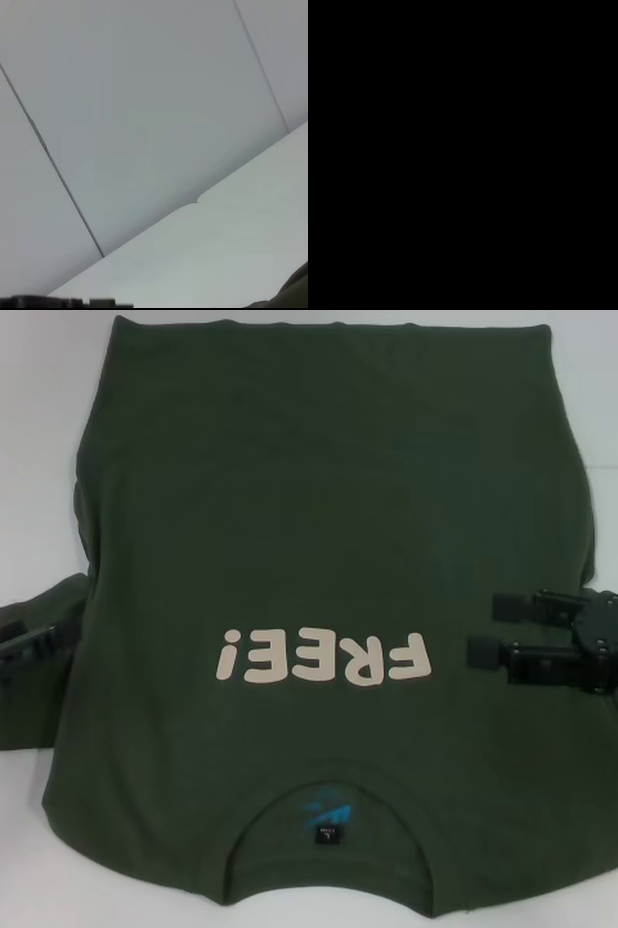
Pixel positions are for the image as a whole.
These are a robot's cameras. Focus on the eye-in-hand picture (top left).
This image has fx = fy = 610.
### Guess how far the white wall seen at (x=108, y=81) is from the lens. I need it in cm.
Estimated at 91.7 cm.

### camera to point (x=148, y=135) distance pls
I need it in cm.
It's roughly 95.2 cm from the lens.

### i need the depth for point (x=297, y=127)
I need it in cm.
107.4 cm, roughly.

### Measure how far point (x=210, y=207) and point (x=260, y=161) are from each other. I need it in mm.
Around 139 mm.

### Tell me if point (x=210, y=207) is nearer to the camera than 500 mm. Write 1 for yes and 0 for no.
0

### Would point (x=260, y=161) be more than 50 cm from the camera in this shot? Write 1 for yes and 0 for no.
1

